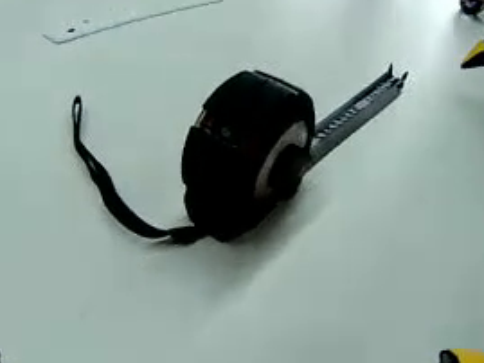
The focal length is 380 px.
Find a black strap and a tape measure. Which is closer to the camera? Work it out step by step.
Black strap: at (182, 234), depth: about 21.7 cm
Tape measure: at (254, 141), depth: about 18.5 cm
Comparison: 18.5 < 21.7
Answer: tape measure
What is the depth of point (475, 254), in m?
0.236
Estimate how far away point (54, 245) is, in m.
0.203
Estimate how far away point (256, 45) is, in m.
0.447
